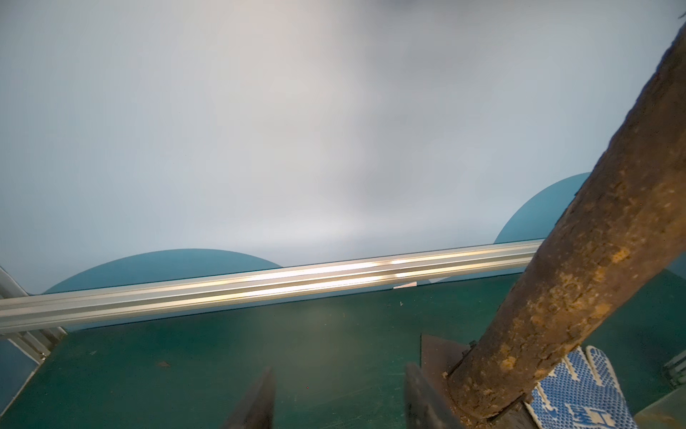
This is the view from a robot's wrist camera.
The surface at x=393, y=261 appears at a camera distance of 384 mm.
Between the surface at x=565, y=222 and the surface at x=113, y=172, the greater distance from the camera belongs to the surface at x=113, y=172.
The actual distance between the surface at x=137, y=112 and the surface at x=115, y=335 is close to 307 mm.
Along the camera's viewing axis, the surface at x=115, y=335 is 358 mm out.
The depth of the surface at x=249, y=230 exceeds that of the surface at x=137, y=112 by 99 mm.
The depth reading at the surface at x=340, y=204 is 358 mm.
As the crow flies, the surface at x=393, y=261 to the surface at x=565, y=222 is 239 mm.
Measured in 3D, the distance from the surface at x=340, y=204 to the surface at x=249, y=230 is 140 mm.
